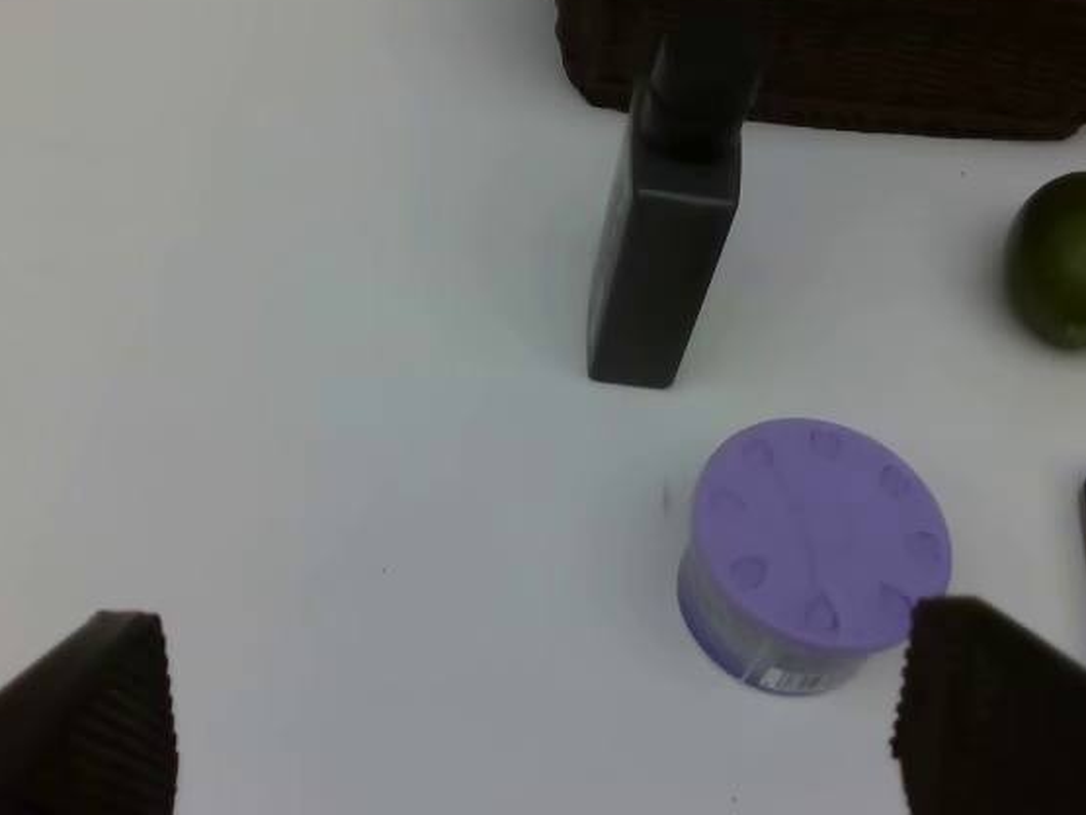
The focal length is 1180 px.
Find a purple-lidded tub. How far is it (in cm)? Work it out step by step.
Pixel: (815, 552)
Edge pixels: (712, 660), (890, 449)
Size in the image = sqrt((890 - 712)**2 + (660 - 449)**2) = 276 px
Real size ~ 8.6 cm
Distance = focal length * real size / size in the image = 1180 * 8.6 / 276 = 36.8 cm
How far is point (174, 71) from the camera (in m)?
0.528
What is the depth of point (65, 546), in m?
0.387
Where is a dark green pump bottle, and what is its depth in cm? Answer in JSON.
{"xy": [667, 251], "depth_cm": 37.4}
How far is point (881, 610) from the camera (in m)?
0.338
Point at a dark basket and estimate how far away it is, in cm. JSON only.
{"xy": [844, 14], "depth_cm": 46.2}
